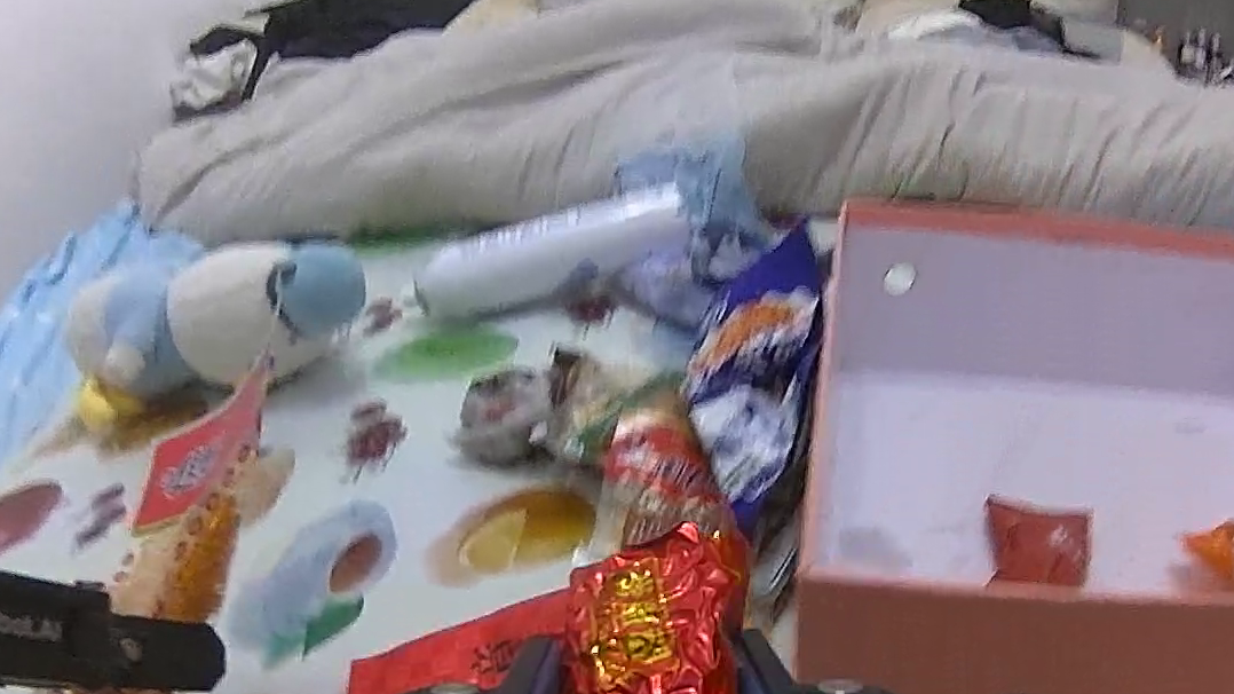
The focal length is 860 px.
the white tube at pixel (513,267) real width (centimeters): 6
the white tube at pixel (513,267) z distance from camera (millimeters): 642
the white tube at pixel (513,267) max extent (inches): 9
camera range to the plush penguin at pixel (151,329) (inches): 22
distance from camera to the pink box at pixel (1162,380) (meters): 0.50
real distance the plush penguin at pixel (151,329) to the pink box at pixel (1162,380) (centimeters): 71
